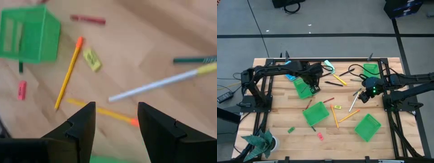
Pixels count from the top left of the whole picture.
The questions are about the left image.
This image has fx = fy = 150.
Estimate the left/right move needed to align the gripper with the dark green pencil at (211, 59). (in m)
Right by 0.138 m.
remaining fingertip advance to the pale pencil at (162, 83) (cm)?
About 11.9 cm.
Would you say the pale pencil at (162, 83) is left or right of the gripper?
Right.
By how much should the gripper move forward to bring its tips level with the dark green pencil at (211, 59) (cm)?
About 10.5 cm.
